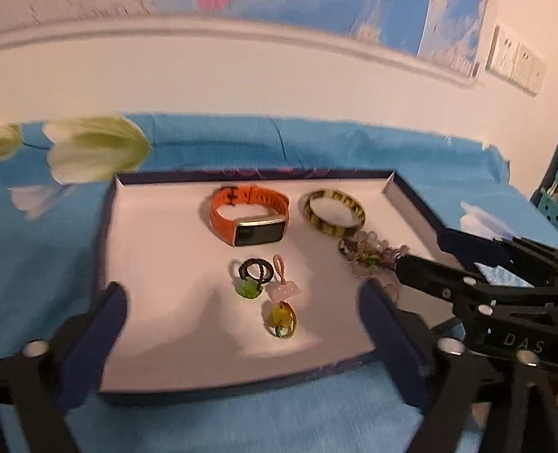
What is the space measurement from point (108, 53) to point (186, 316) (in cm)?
26.4

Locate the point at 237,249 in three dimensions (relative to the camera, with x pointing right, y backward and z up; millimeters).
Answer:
(-32, -241, -18)

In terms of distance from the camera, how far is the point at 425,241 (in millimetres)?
297

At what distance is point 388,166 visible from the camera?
421mm

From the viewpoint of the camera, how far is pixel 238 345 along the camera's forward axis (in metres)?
0.183

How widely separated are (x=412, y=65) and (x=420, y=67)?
1.5 centimetres

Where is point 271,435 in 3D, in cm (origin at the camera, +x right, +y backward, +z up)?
(-0.1, -14.4, -11.7)

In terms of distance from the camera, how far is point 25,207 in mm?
214

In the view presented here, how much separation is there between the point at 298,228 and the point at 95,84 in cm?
25.6

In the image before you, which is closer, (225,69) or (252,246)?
(252,246)

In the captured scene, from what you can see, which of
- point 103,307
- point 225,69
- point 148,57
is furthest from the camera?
point 225,69

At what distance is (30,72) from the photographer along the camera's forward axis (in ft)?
0.713

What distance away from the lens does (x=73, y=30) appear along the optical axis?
0.689ft

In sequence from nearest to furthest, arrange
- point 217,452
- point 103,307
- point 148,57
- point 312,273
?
point 103,307, point 217,452, point 312,273, point 148,57

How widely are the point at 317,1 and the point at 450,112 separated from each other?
300 mm

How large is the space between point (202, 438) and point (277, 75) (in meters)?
0.342

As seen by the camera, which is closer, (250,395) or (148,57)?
(250,395)

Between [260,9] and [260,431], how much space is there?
357mm

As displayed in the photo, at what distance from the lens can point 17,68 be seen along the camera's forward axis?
20.7 cm

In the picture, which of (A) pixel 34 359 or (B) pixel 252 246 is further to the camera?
(B) pixel 252 246

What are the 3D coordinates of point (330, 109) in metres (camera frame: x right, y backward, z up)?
(0.067, -0.369, 0.146)

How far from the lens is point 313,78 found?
0.334 m

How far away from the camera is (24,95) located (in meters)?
0.230
